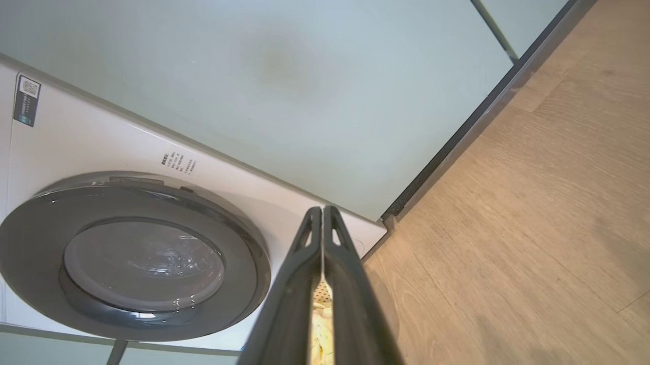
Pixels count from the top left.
the spot at (396, 178) camera depth: 53.4 cm
the spot at (599, 83) camera depth: 40.3 cm
the spot at (132, 187) camera depth: 36.8 cm
